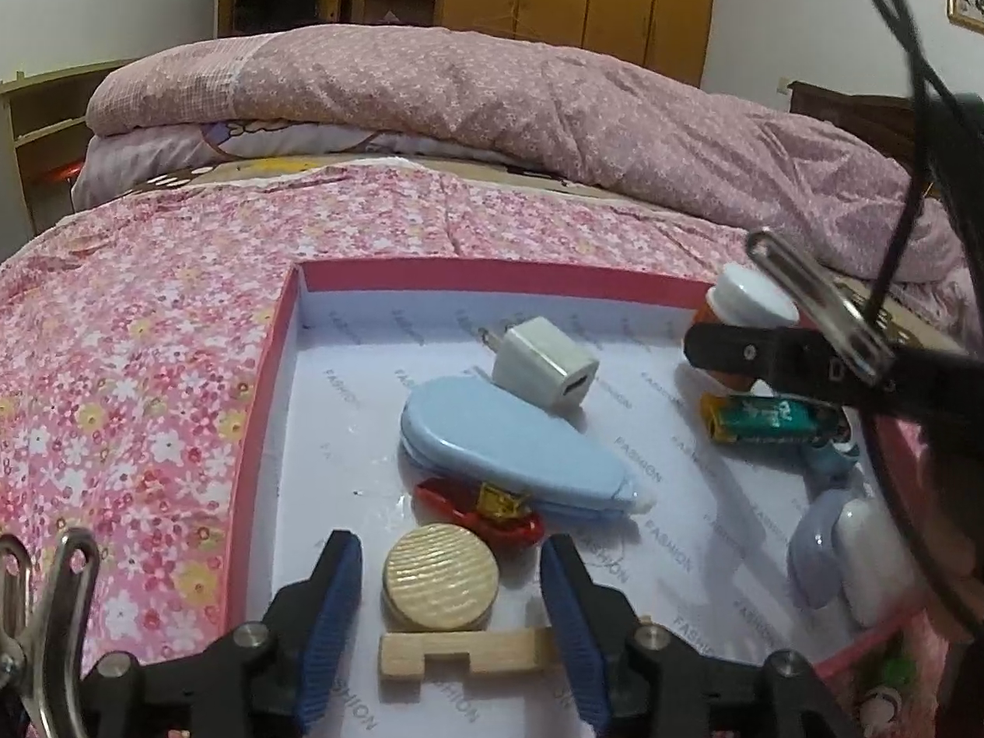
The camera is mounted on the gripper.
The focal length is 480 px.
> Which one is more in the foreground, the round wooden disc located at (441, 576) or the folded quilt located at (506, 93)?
round wooden disc
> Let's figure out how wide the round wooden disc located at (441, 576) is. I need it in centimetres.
3
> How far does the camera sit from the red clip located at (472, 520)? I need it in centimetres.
13
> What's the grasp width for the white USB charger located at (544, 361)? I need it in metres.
0.04
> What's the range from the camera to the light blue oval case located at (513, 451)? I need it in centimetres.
14
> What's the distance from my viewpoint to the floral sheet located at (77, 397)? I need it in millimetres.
152
